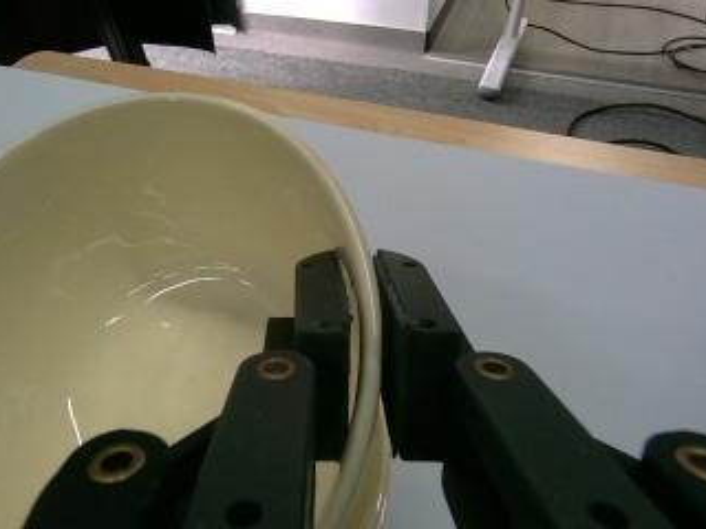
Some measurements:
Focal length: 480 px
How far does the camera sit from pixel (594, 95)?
158.4 centimeters

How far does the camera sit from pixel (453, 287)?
30.1 centimeters

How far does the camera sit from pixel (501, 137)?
42.6 centimeters

